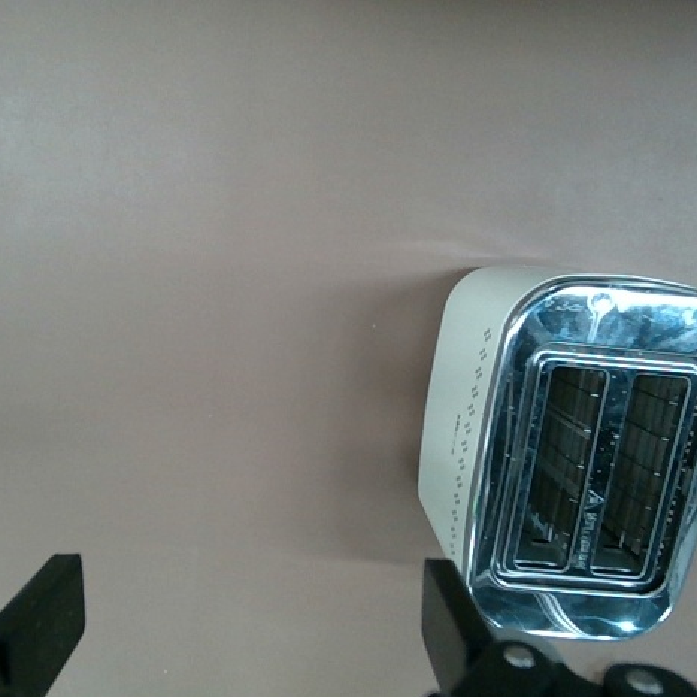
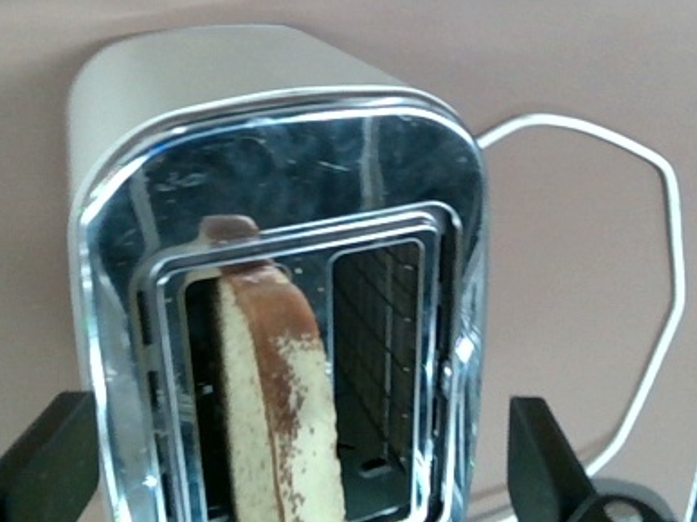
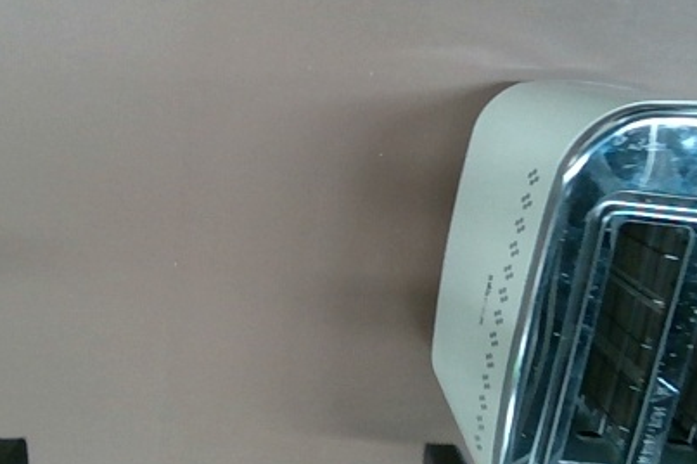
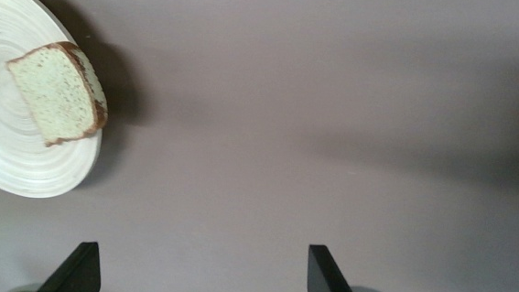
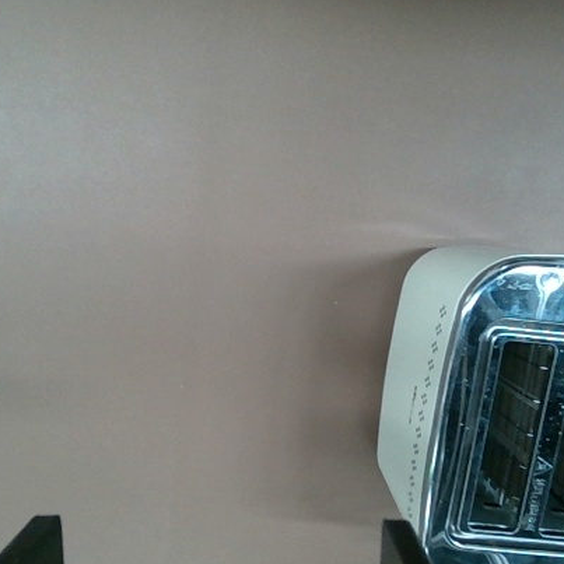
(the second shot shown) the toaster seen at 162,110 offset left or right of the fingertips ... Left by 50 millimetres
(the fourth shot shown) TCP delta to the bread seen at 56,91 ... Left by 180 millimetres, up by 69 millimetres, forward by 238 millimetres
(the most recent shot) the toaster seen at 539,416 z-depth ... 366 millimetres
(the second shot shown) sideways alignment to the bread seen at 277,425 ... Left by 10 millimetres
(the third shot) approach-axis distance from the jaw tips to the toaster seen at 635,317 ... 175 millimetres
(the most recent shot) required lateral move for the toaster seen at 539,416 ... Right
